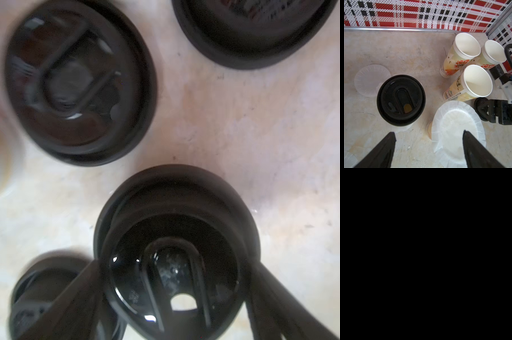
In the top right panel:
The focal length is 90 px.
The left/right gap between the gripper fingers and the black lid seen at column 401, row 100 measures 4.8 centimeters to the left.
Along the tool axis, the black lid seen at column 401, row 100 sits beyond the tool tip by 7.2 centimeters.
